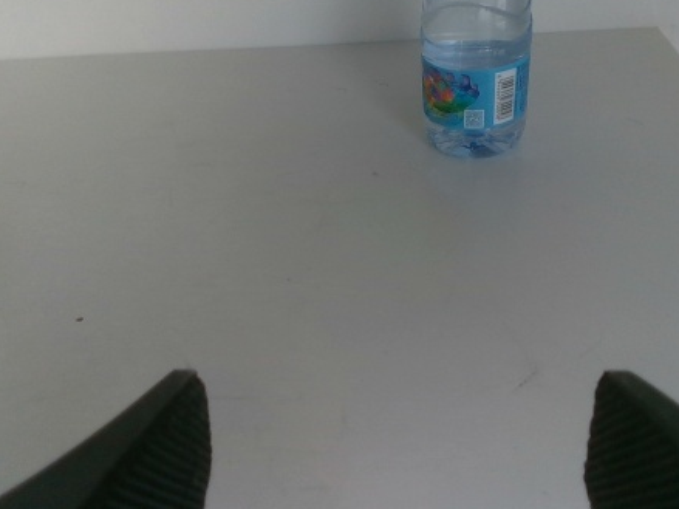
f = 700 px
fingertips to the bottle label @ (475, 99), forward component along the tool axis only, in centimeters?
Approx. 32.9 centimeters.

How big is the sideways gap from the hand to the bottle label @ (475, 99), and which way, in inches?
Looks like 2.4 inches to the right.

